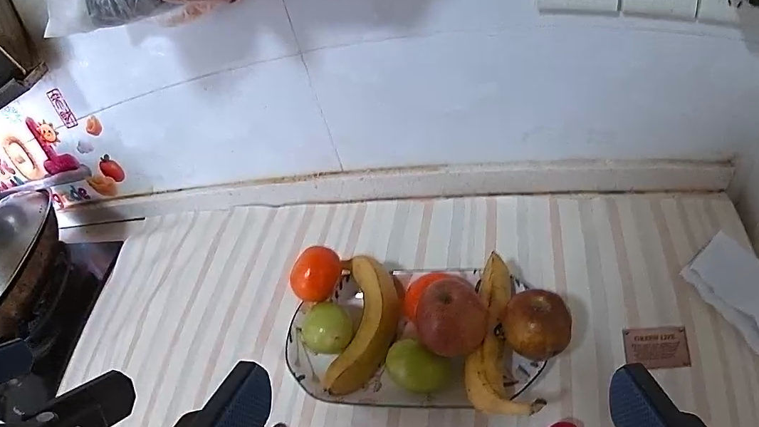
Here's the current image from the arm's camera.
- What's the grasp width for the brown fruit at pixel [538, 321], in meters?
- 0.061 m.
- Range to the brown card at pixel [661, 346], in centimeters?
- 41.3 cm.
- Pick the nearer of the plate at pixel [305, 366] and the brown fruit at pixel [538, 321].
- The brown fruit.
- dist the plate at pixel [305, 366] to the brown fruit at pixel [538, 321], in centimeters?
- 24.6 cm.
